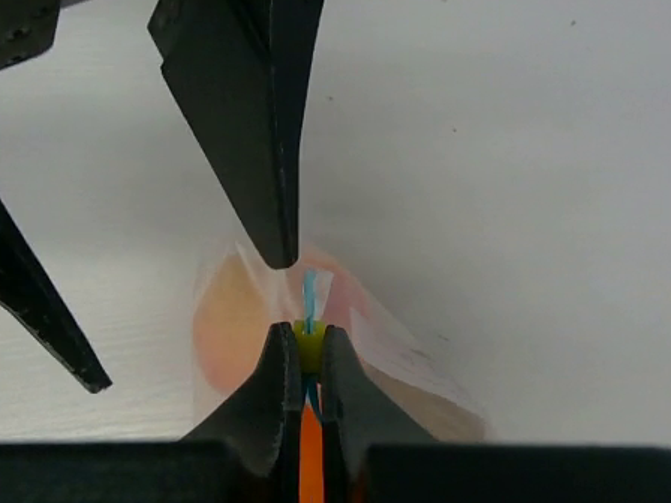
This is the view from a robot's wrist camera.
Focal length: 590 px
- estimated depth of the surface at <321, 252>: 34.8 centimeters
- estimated depth of the surface at <656, 367>: 37.3 centimeters
- estimated depth of the surface at <123, 415>: 31.4 centimeters
- estimated depth of the surface at <336, 14>: 37.5 centimeters
- estimated depth of the surface at <147, 125>: 34.2 centimeters
